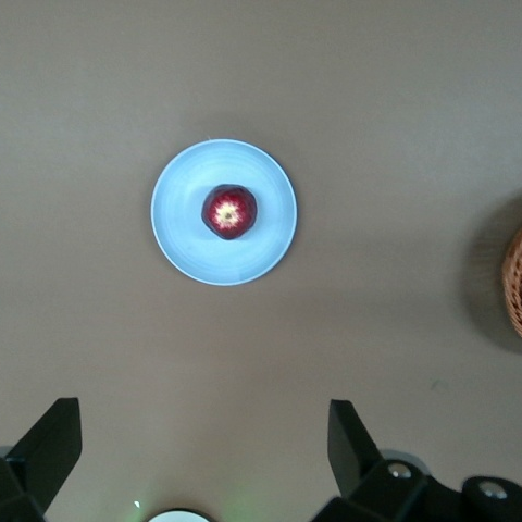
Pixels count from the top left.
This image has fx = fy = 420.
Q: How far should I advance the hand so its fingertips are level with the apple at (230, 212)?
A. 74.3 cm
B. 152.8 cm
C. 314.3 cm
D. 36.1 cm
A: D
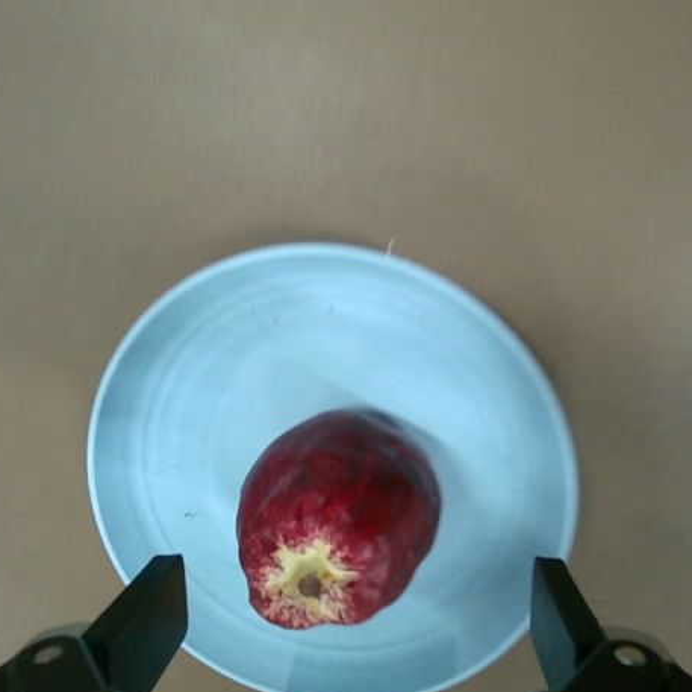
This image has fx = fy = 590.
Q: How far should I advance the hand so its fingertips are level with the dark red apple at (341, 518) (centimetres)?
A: 1.1 cm.
